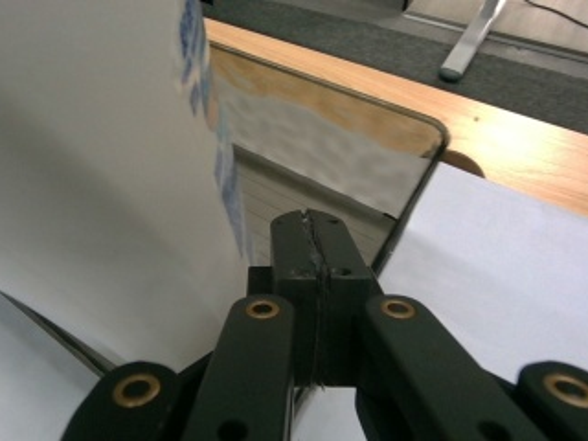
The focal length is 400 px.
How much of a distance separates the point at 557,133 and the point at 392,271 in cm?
18.5

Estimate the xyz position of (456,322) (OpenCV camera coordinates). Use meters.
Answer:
(0.080, 0.050, 0.202)

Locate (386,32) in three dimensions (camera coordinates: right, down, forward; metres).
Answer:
(0.320, -0.656, 1.406)

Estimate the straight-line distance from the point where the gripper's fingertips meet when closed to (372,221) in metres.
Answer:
0.127

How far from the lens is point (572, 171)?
280 millimetres

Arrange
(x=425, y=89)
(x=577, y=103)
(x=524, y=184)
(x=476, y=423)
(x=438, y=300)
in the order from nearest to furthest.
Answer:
(x=476, y=423), (x=438, y=300), (x=524, y=184), (x=425, y=89), (x=577, y=103)

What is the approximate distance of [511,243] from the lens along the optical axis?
0.742 feet

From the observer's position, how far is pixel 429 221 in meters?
0.234

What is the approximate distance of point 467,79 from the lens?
125.4 cm

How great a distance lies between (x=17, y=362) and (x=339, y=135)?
200 mm

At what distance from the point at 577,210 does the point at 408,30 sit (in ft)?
4.397

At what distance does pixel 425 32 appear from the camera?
1.403 metres

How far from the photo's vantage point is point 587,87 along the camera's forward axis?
4.017 ft

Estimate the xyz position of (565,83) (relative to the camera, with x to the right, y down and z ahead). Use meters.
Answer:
(0.808, -0.410, 1.239)

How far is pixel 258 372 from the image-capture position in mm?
57

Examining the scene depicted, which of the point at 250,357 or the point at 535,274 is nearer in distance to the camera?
the point at 250,357

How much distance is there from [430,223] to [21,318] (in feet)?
0.758

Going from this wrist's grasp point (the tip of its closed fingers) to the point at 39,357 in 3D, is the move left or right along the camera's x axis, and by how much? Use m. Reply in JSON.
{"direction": "left", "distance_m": 0.130}

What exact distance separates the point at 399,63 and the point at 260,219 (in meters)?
1.251

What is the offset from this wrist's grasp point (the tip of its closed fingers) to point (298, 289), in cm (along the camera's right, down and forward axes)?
(-0.1, 0.8, -3.2)

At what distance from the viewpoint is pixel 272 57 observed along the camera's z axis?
1.132ft

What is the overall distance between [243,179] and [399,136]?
0.103 metres

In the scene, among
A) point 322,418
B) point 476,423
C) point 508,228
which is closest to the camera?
point 476,423

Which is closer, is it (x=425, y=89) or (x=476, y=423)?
(x=476, y=423)

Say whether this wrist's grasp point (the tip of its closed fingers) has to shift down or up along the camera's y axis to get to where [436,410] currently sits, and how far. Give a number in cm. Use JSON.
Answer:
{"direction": "down", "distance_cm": 1.8}

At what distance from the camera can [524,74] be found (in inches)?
49.78
